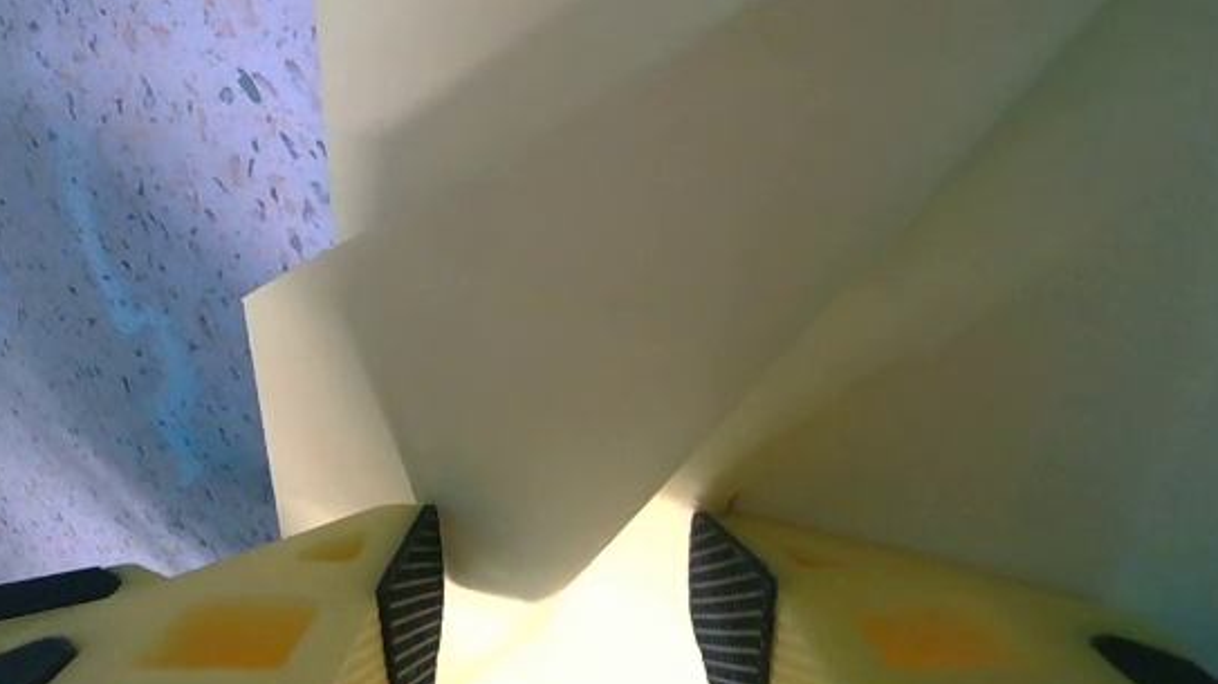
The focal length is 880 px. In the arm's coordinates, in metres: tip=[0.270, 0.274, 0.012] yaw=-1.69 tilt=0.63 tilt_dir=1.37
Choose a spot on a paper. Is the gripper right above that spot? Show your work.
Paper: pixel (631, 124)
Going straight down, the gripper lands at: (601, 524)
Gap right in the image ≈ 0.003 m
Gap up in the image ≈ 0.046 m
Image right, in the arm's axes = (cos(yaw), sin(yaw)) = (cos(-1.69), sin(-1.69)) = (-0.119, -0.993)
Image up, in the arm's axes = (-sin(yaw), cos(yaw)) = (0.993, -0.119)
Move = gap right × image right + gap up × image up = 0.003 × (-0.119, -0.993) + 0.046 × (0.993, -0.119) = (0.045, -0.008) m
Target = tip + move = (0.270, 0.274) + (0.045, -0.008) = (0.315, 0.266) m
Distance to move = √(0.045² + (-0.008)²) = 0.046 m
Lined up (within 0.02 m)? 0.046 ≥ 0.02, so no
